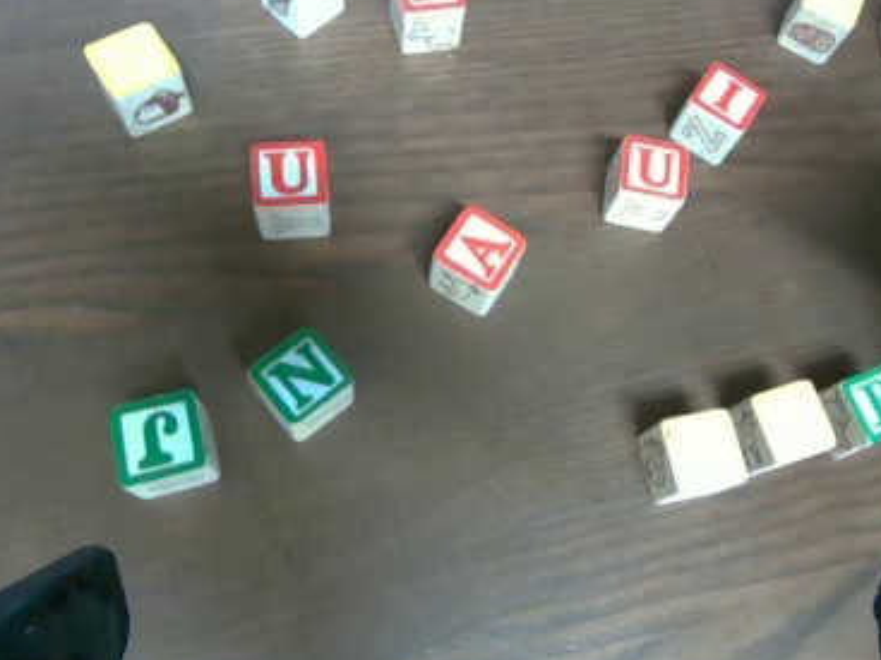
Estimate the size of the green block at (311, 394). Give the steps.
Physical span ≈ 3.3 cm
Edge pixels: (277, 348), (330, 419)
Span in pixels = sqrt((330 - 277)^2 + (419 - 348)^2) = 89 px
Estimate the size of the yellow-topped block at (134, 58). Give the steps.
Physical span ≈ 3.0 cm
Edge pixels: (96, 75), (165, 46)
Span in pixels = sqrt((165 - 96)^2 + (75 - 46)^2) = 75 px
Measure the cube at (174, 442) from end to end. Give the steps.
Physical span ≈ 3.2 cm
Edge pixels: (117, 456), (210, 434)
Span in pixels = sqrt((210 - 117)^2 + (456 - 434)^2) = 96 px
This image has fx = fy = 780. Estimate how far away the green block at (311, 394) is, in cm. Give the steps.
Depth = focal length * physical span / span in pixels = 780 * 3.3 / 89 = 28.9 cm
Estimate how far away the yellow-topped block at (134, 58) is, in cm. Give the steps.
Depth = focal length * physical span / span in pixels = 780 * 3.0 / 75 = 31.2 cm
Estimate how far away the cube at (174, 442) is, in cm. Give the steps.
Depth = focal length * physical span / span in pixels = 780 * 3.2 / 96 = 26.0 cm
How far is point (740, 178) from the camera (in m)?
0.391
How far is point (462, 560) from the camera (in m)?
0.303
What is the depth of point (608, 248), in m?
0.363
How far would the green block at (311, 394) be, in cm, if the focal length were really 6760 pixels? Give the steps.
Depth = focal length * physical span / span in pixels = 6760 * 3.3 / 89 = 250.7 cm
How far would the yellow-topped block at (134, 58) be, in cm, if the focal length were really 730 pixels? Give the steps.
Depth = focal length * physical span / span in pixels = 730 * 3.0 / 75 = 29.2 cm
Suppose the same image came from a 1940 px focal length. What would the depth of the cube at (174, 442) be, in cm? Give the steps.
Depth = focal length * physical span / span in pixels = 1940 * 3.2 / 96 = 64.7 cm
